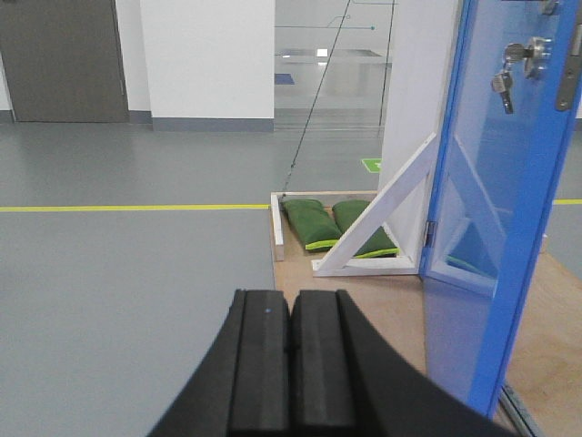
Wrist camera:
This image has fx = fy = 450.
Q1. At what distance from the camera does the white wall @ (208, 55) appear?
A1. roughly 345.3 centimeters

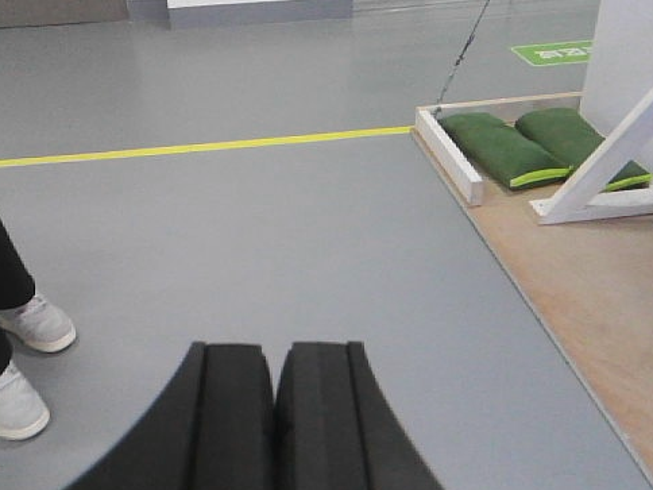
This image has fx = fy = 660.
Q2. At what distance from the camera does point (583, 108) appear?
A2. roughly 226.3 centimeters

